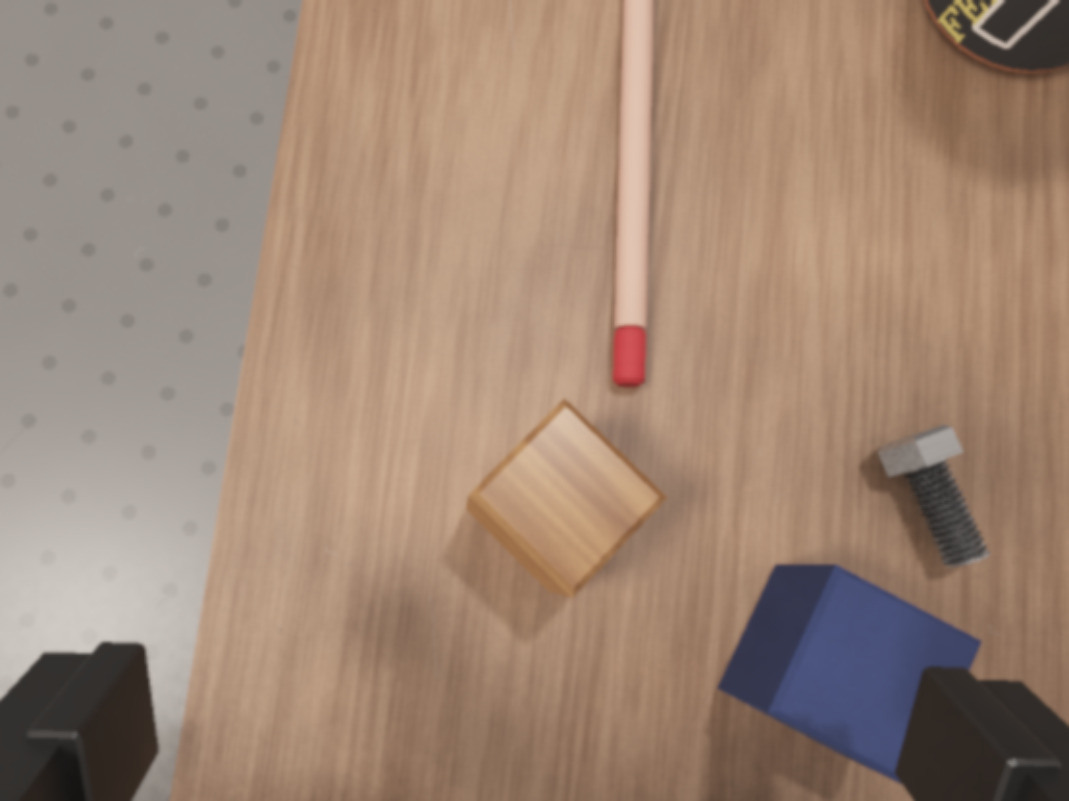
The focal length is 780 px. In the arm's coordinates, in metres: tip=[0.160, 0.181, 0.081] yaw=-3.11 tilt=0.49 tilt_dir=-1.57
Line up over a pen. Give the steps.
Pen: at (634, 195)
Spot straight below the gripper: (503, 655)
Offset right in the picture ≈ 0.027 m
Offset up in the picture ≈ 0.109 m
Picture right, in the arm's axes = (cos(yaw), sin(yaw)) = (cos(-3.11), sin(-3.11)) = (-1.000, -0.032)
Picture up, in the arm's axes = (-sin(yaw), cos(yaw)) = (0.032, -1.000)
Move = offset right × picture right + offset up × picture up = 0.027 × (-1.000, -0.032) + 0.109 × (0.032, -1.000) = (-0.024, -0.110) m
Goal = tip + move = (0.160, 0.181) + (-0.024, -0.110) = (0.136, 0.071) m
Distance to move = √((-0.024)² + (-0.110)²) = 0.113 m
Already lined up (within 0.02 m)? 0.113 ≥ 0.02, so no
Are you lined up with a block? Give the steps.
Block: at (563, 501)
Spot straight below the gripper: (503, 655)
Offset right in the picture ≈ 0.008 m
Offset up in the picture ≈ 0.032 m
Picture right, in the arm's axes = (cos(yaw), sin(yaw)) = (cos(-3.11), sin(-3.11)) = (-1.000, -0.032)
Picture up, in the arm's axes = (-sin(yaw), cos(yaw)) = (0.032, -1.000)
Move = offset right × picture right + offset up × picture up = 0.008 × (-1.000, -0.032) + 0.032 × (0.032, -1.000) = (-0.007, -0.032) m
Goal = tip + move = (0.160, 0.181) + (-0.007, -0.032) = (0.153, 0.149) m
Distance to move = √((-0.007)² + (-0.032)²) = 0.033 m
Lined up (within 0.02 m)? 0.033 ≥ 0.02, so no
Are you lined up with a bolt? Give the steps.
Bolt: at (937, 491)
Spot straight below the gripper: (503, 655)
Offset right in the picture ≈ 0.096 m
Offset up in the picture ≈ 0.040 m
Picture right, in the arm's axes = (cos(yaw), sin(yaw)) = (cos(-3.11), sin(-3.11)) = (-1.000, -0.032)
Picture up, in the arm's axes = (-sin(yaw), cos(yaw)) = (0.032, -1.000)
Move = offset right × picture right + offset up × picture up = 0.096 × (-1.000, -0.032) + 0.040 × (0.032, -1.000) = (-0.095, -0.043) m
Goal = tip + move = (0.160, 0.181) + (-0.095, -0.043) = (0.065, 0.138) m
Distance to move = √((-0.095)² + (-0.043)²) = 0.104 m
Lined up (within 0.02 m)? 0.104 ≥ 0.02, so no
